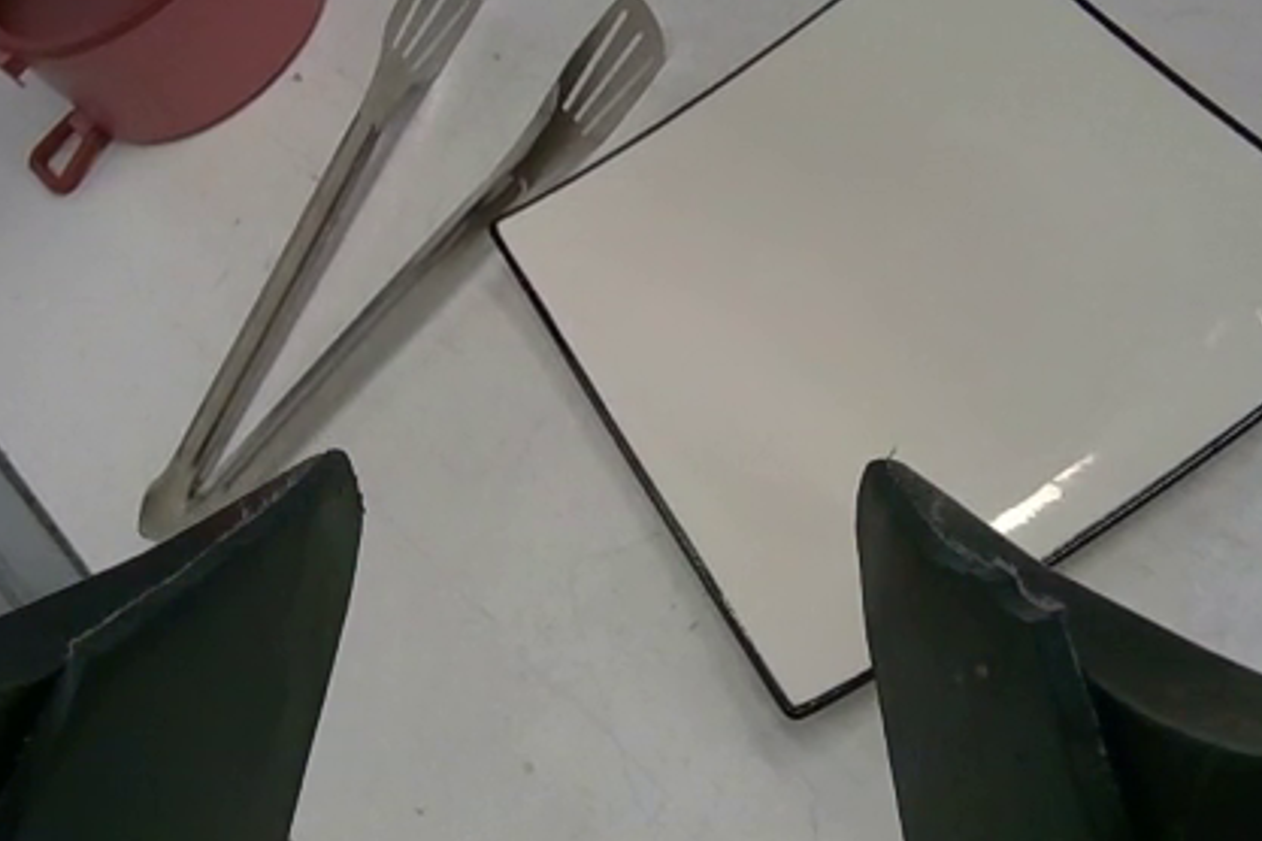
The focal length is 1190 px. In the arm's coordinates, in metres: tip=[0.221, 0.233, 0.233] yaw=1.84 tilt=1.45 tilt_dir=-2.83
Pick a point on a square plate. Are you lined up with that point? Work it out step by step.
Square plate: pixel (951, 234)
Going straight down, the gripper lands at: (892, 814)
Error right in the image ≈ 0.040 m
Error up in the image ≈ 0.174 m
Image right, in the arm's axes = (cos(yaw), sin(yaw)) = (cos(1.84), sin(1.84)) = (-0.266, 0.964)
Image up, in the arm's axes = (-sin(yaw), cos(yaw)) = (-0.964, -0.266)
Move = error right × image right + error up × image up = 0.040 × (-0.266, 0.964) + 0.174 × (-0.964, -0.266) = (-0.178, -0.008) m
Target = tip + move = (0.221, 0.233) + (-0.178, -0.008) = (0.043, 0.225) m
Length of the move = √((-0.178)² + (-0.008)²) = 0.178 m
Lined up (within 0.02 m)? 0.178 ≥ 0.02, so no
